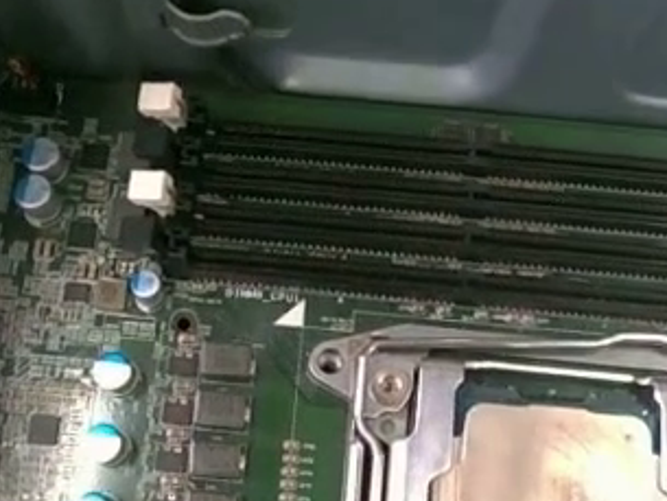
Query: Guess how far the closed cpu cover @ (431, 399) is from the lens. Answer in centimeters.
Result: 17.7
Query: What's the depth of the spot at (213, 348) in this frame? Answer in centimeters.
Result: 17.7
Query: camera to the spot at (388, 42) distance pls
Answer in centimeters.
Result: 19.6
Query: If I'm looking through this camera, how far away is the spot at (176, 248)? Answer in centimeters.
Result: 17.9
Query: how far apart the spot at (213, 348) and the closed cpu cover @ (431, 399)
Answer in centimeters.
Result: 4.6
Query: How far from the camera would you say the spot at (134, 309) is? Answer in centimeters.
Result: 18.6
Query: How far away from the viewer does the spot at (410, 143) sit? Answer in centimeters.
Result: 20.0
